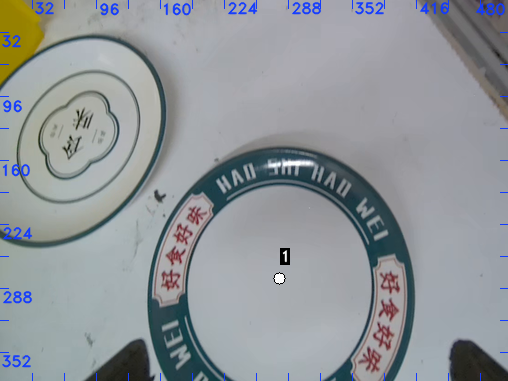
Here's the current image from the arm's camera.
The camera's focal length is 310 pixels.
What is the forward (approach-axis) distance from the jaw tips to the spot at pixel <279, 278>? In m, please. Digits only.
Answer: 0.110
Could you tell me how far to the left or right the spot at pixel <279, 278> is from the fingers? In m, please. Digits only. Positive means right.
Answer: -0.011
